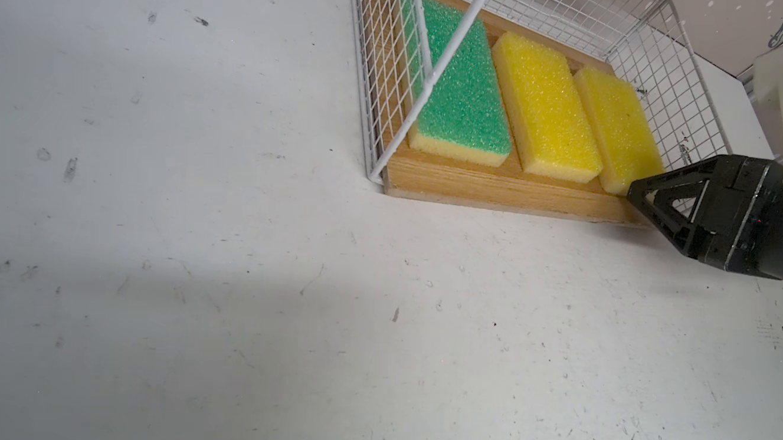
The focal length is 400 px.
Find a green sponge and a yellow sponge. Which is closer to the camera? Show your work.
Green sponge: at (458, 130), depth ≈ 25.2 cm
Yellow sponge: at (557, 147), depth ≈ 29.8 cm
Depths: 25.2 < 29.8
Answer: green sponge
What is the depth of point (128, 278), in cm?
17.0
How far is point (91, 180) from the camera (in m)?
0.176
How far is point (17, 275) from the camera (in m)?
0.154
